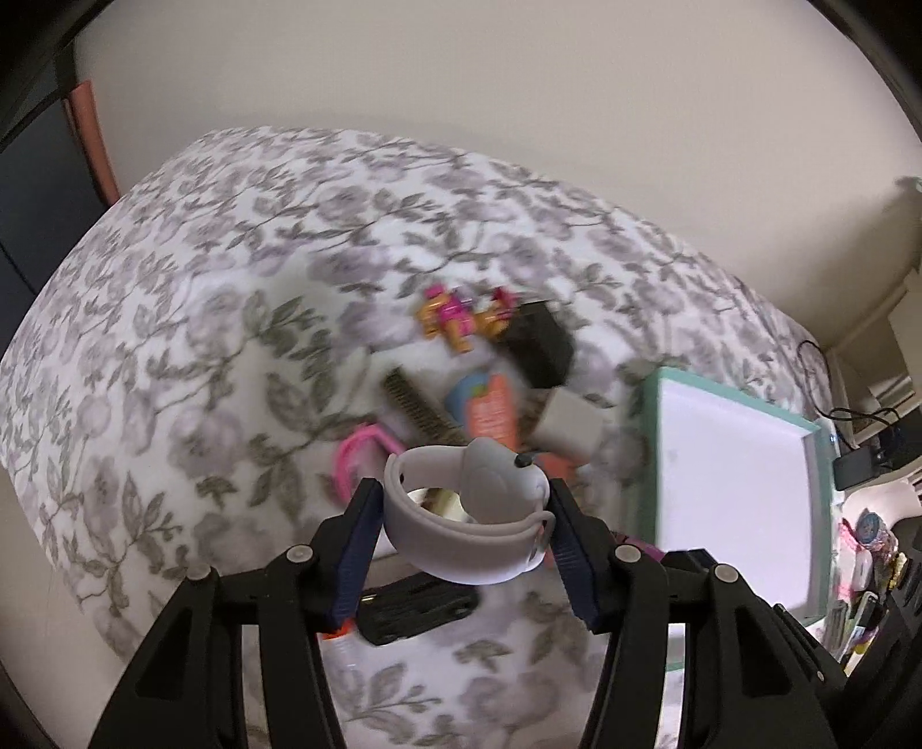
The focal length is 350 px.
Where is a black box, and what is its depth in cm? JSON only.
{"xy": [542, 343], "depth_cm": 22.3}
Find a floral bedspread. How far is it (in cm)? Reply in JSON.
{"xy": [191, 322], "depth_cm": 24.4}
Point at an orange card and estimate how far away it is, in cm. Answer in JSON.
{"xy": [490, 412], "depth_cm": 22.3}
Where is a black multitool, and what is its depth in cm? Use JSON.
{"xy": [418, 611], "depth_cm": 16.1}
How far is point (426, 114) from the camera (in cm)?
38.6
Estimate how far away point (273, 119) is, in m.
0.427
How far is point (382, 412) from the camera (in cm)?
23.5
